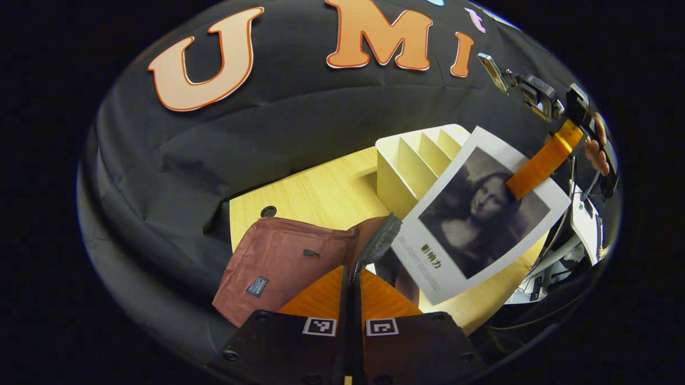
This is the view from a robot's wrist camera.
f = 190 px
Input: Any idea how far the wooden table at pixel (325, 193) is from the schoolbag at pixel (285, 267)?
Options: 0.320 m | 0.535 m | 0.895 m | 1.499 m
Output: 0.320 m
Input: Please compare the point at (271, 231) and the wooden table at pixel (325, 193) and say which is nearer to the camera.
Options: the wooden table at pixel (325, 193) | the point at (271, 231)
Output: the point at (271, 231)
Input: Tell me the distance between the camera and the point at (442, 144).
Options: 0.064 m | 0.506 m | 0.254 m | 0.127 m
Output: 0.506 m
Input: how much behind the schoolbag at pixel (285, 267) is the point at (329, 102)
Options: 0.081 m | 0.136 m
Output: 0.136 m
